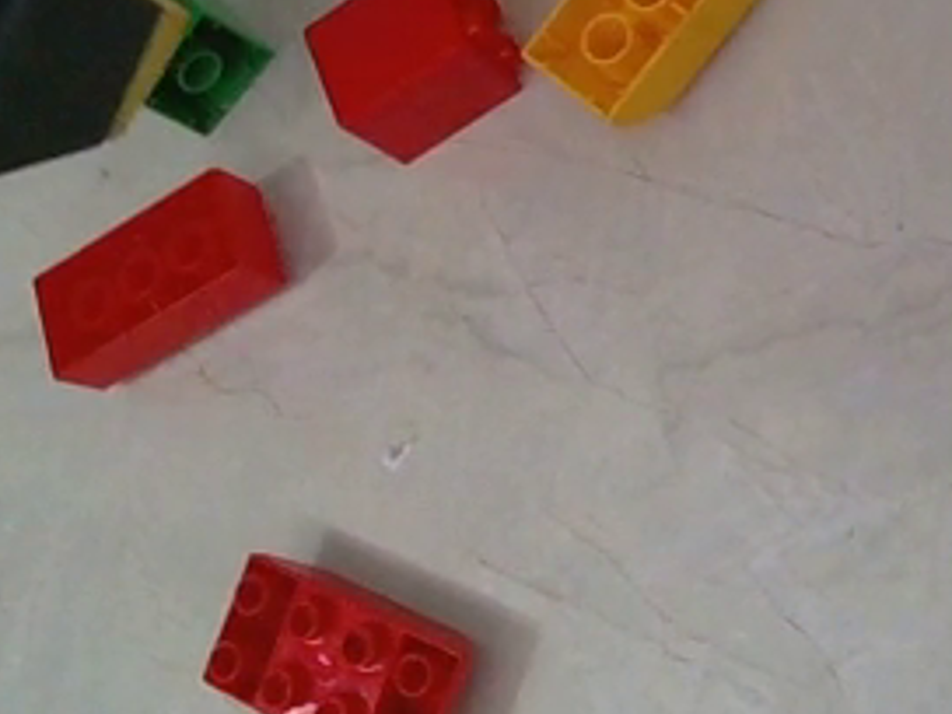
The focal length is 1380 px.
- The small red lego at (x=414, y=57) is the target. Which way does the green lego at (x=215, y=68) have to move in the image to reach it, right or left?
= right
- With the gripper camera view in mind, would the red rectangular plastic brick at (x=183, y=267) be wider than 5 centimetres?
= no
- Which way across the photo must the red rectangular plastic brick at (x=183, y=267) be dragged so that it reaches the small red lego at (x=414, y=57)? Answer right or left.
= right
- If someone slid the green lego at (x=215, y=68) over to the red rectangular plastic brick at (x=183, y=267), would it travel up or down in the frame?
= down
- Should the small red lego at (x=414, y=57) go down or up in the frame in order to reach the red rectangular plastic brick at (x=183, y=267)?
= down
